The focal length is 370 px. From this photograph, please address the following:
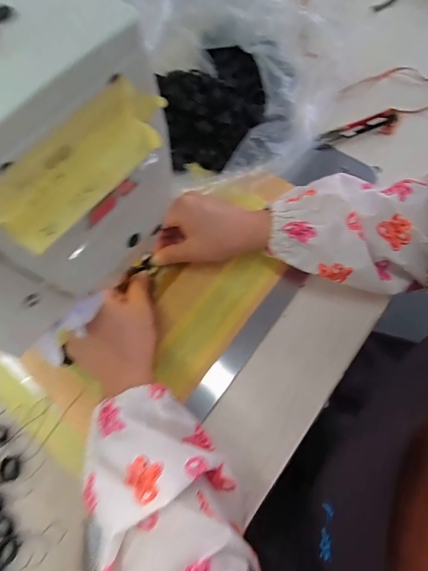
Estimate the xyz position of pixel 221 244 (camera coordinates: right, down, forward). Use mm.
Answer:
(8, -39, 345)

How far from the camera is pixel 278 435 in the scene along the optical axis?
322 mm

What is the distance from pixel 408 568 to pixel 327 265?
8.35 inches

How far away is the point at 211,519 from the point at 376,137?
0.435m

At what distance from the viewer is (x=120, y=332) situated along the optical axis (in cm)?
31.3

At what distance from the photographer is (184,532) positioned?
0.827ft

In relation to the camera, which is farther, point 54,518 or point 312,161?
point 312,161

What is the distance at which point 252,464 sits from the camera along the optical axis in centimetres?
31.9

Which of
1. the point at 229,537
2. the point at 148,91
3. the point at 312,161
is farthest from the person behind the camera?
the point at 312,161

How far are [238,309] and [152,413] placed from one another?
13.1 centimetres

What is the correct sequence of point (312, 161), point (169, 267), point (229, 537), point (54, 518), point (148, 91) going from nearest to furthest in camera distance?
point (148, 91), point (229, 537), point (54, 518), point (169, 267), point (312, 161)

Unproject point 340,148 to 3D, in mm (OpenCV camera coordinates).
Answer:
(154, -165, 435)

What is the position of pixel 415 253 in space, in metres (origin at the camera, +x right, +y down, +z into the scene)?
(0.182, -0.029, 0.324)

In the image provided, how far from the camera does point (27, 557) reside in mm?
300

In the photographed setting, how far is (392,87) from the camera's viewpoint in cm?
46.5

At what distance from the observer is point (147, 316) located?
33.3 centimetres

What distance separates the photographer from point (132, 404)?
0.921 ft

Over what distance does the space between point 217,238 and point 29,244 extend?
198 mm

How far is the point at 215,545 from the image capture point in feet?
0.821

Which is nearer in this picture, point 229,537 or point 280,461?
point 229,537

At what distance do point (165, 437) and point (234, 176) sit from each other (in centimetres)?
27.4

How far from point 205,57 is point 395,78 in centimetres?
25.1

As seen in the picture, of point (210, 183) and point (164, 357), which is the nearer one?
point (164, 357)
